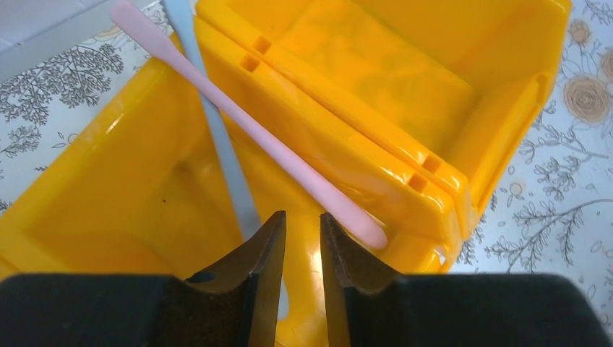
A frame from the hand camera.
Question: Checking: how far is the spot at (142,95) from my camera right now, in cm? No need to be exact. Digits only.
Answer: 13

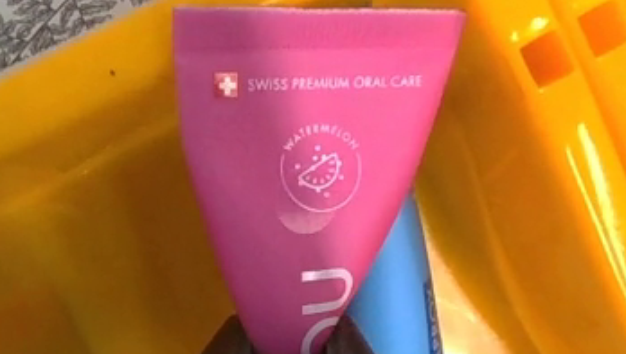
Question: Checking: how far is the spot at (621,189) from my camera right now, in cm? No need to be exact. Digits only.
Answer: 12

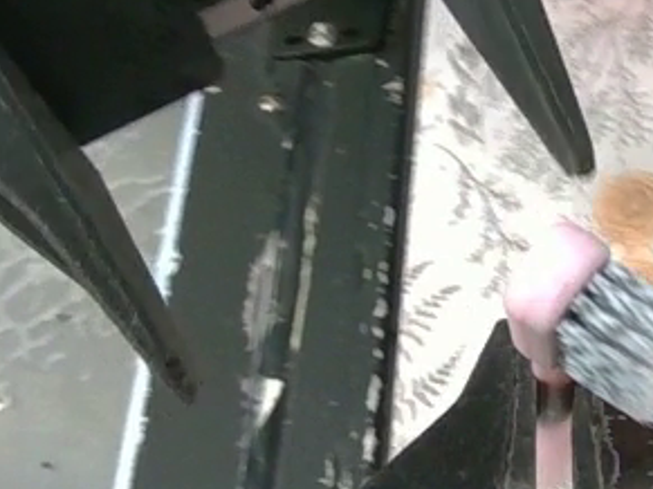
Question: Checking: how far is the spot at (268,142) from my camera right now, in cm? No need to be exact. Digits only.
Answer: 55

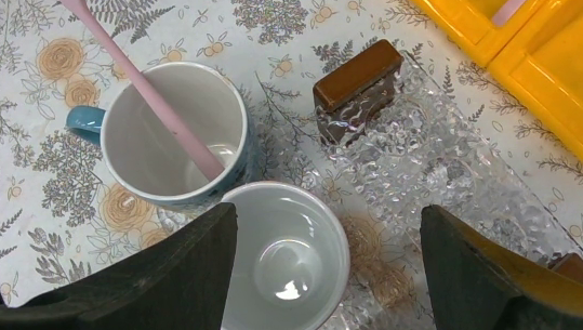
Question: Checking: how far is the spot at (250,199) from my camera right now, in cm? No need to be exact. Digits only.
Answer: 25

